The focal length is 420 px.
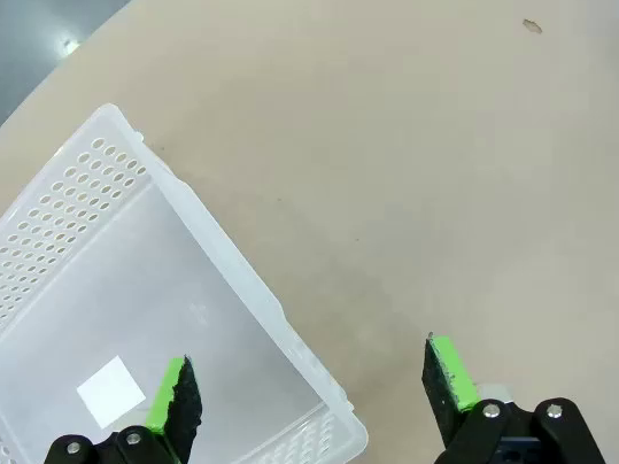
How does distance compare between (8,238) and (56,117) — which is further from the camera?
(56,117)

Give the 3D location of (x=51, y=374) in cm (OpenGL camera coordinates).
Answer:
(-17.0, -9.6, -22.8)

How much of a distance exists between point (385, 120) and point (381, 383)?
6.61 inches

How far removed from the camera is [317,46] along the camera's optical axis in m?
0.275

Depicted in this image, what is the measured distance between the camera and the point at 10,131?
26.1 cm

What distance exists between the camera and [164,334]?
23.2cm

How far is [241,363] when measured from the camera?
230 mm

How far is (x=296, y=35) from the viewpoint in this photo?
27.6cm

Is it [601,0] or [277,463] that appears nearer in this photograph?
[277,463]

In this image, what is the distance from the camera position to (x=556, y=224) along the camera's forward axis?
25.7 cm

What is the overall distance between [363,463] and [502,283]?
0.144 meters

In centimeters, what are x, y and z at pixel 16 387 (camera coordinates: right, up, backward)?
(-20.5, -11.2, -22.8)

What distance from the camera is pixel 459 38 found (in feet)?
0.914

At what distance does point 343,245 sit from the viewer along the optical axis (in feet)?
0.830

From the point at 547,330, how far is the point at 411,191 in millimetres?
133

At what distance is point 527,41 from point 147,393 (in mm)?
375

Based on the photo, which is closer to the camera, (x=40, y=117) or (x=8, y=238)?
(x=8, y=238)

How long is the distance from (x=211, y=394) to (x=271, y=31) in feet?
0.811

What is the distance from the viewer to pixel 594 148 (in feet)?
0.874

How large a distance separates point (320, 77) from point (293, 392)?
20.3 centimetres

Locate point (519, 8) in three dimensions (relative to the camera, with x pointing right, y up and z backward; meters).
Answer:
(0.180, 0.186, -0.285)
